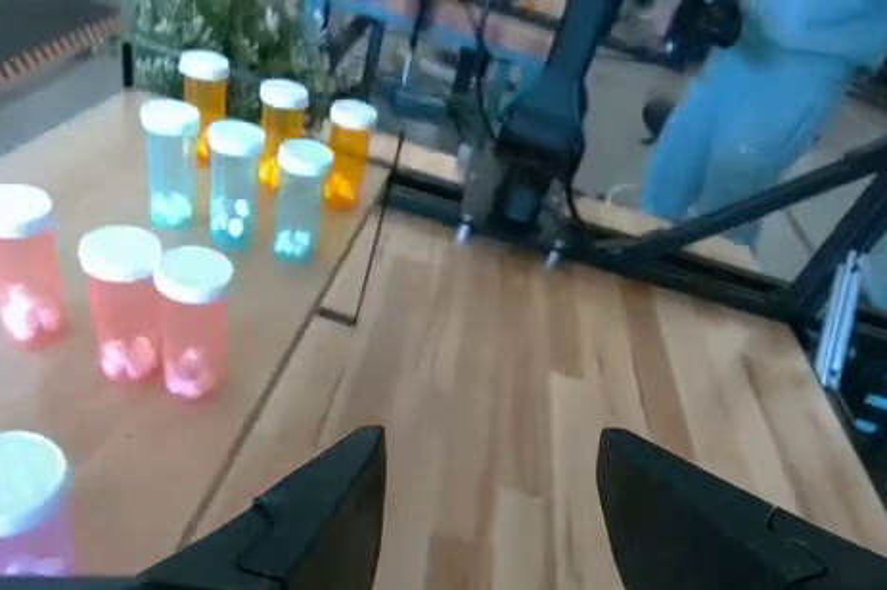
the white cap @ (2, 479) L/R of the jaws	Left
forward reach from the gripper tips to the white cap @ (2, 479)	3 centimeters
